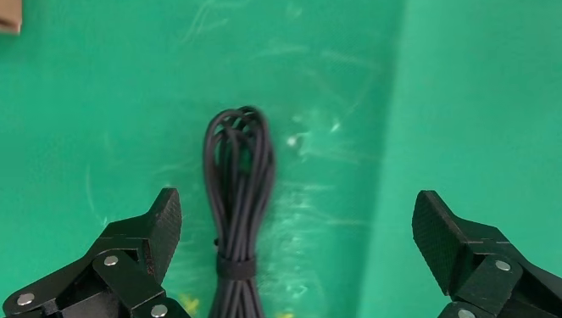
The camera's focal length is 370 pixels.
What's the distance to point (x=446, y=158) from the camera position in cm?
The z-distance from the camera to point (x=446, y=158) is 22.0 cm.
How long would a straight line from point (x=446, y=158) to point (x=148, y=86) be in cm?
Going straight from point (x=446, y=158) to point (x=148, y=86) covers 18.8 cm.
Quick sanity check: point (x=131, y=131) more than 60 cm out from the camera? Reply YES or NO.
NO.
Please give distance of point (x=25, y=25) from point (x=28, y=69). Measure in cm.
The Euclidean distance from point (x=25, y=25) to point (x=28, y=69) measures 2.7 cm.
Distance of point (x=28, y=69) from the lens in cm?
In camera coordinates, point (x=28, y=69) has a depth of 24.0 cm.
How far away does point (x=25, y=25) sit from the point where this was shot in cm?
Seen from the camera, point (x=25, y=25) lies at a depth of 23.8 cm.
